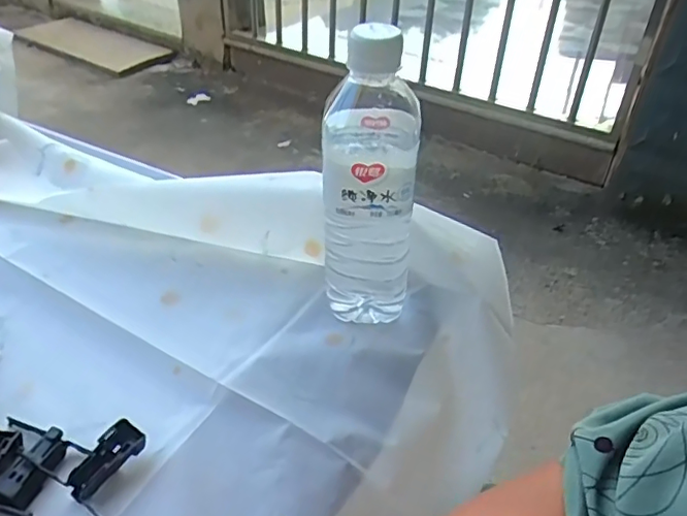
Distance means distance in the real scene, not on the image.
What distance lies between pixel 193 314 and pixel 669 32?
3.634 ft

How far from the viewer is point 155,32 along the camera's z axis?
2.458 meters

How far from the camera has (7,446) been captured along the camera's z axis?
0.347m

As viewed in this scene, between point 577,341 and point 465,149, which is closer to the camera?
point 577,341

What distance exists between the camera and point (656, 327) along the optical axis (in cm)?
118.5

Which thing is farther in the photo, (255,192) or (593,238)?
(593,238)

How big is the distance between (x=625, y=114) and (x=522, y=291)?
47.3cm

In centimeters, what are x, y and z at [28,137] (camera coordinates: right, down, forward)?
(-34.1, -13.0, 63.0)

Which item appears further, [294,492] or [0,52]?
[0,52]

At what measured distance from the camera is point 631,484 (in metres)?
0.266

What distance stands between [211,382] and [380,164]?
0.182 meters

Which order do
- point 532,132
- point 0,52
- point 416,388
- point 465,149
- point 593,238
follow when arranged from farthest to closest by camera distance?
point 465,149
point 532,132
point 593,238
point 0,52
point 416,388

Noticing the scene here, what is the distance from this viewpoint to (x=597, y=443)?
293 millimetres

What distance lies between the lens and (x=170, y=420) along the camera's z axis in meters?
0.375

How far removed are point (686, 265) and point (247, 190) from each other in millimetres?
1199

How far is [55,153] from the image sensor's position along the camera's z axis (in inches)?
24.00

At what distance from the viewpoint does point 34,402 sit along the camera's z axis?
1.264 ft

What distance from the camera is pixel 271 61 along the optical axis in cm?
215.5

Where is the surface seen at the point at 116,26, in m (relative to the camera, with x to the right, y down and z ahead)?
(-0.984, -1.002, 2.515)

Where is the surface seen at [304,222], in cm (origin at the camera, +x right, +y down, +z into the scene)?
(-3.2, -3.0, 48.2)

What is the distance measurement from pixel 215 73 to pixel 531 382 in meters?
1.753

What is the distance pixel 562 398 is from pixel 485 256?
67.8 centimetres

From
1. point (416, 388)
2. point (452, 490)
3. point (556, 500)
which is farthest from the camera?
point (416, 388)
